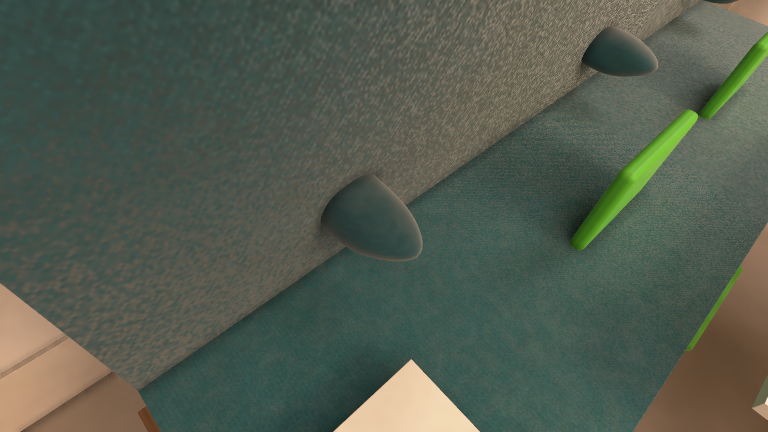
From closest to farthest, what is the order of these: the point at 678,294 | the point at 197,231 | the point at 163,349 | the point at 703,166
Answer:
1. the point at 197,231
2. the point at 163,349
3. the point at 678,294
4. the point at 703,166

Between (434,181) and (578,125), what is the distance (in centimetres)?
77.0

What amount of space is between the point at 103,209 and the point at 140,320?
1.113ft

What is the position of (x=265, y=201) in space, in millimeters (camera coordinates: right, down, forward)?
(-269, -33, 984)

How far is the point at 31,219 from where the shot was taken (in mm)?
636

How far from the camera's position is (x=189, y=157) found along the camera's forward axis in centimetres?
76.3

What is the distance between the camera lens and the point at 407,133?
1.24 metres

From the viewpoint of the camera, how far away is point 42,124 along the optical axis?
567 mm

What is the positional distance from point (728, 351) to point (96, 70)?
2.39 metres

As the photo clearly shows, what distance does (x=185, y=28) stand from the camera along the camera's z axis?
0.62 m

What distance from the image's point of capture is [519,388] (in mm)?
1172

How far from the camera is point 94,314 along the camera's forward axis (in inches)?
32.97

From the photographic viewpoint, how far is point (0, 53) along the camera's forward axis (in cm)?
49.2

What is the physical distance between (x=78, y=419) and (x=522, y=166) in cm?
187.1

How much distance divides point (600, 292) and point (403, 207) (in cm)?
71.1

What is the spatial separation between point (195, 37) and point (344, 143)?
1.522 ft

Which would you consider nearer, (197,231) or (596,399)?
(197,231)

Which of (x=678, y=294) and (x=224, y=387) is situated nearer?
(x=224, y=387)

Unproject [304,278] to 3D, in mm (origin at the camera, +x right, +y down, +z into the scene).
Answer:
(-244, 192, 1333)

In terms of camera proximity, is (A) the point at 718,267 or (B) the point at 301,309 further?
(A) the point at 718,267

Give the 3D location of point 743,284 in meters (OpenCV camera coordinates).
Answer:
(1.724, 0.329, 2.082)

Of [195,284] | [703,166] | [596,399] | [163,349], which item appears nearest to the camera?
[195,284]

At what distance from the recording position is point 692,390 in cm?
174.9
